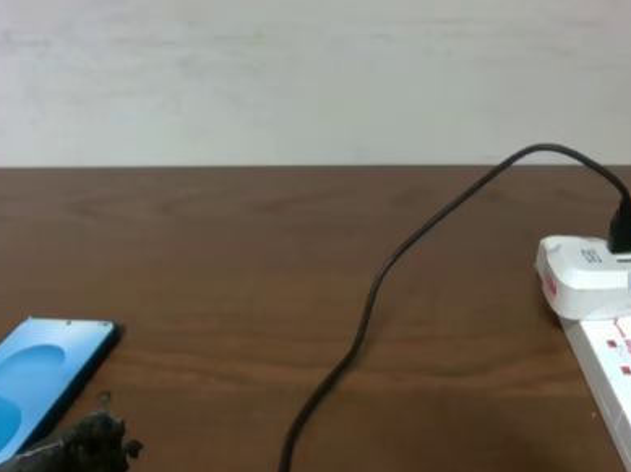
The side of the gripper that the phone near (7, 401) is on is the left.
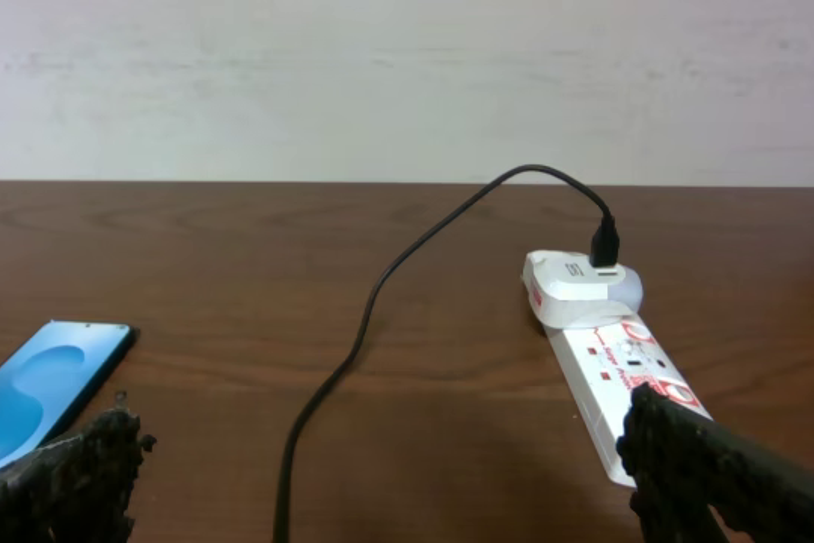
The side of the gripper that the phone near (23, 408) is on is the left.
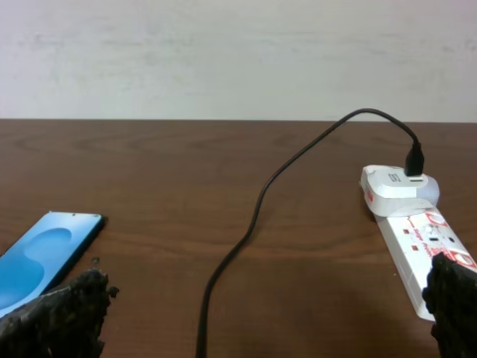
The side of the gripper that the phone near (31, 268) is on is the left.
